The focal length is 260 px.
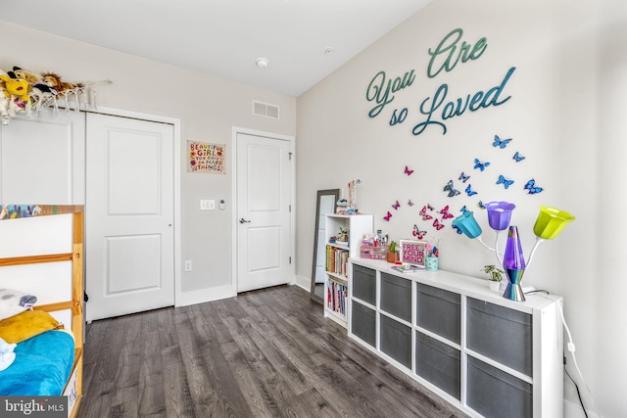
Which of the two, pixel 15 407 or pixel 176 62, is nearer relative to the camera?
pixel 15 407

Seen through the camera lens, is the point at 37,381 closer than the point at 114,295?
Yes

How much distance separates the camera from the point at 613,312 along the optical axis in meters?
1.19

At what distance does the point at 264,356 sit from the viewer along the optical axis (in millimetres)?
1912

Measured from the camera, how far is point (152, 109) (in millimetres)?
2711

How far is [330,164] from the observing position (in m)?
2.99

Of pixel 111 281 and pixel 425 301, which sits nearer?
pixel 425 301

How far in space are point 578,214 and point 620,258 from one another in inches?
9.4

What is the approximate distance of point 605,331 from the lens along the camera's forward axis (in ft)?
3.97

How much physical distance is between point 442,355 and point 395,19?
2.48 meters

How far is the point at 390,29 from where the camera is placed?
2.25 meters

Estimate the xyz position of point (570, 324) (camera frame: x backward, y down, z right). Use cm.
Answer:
(-131, 58, 129)

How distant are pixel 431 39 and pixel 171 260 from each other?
3.15m

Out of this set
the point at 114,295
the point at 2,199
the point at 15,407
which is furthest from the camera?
the point at 114,295

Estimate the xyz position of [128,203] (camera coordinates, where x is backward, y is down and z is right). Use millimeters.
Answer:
(-2621, -59, -1860)

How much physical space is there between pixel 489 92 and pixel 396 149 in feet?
2.43

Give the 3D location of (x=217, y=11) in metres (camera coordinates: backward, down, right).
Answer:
(-2.04, -1.55, -0.75)

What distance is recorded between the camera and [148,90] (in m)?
2.70

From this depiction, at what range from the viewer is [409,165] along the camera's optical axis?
82.0 inches

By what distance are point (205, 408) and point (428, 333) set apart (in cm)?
136

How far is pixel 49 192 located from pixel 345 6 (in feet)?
9.60

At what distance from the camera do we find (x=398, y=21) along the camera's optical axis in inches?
84.3

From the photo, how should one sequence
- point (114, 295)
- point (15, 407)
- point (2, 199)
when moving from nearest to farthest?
point (15, 407)
point (2, 199)
point (114, 295)
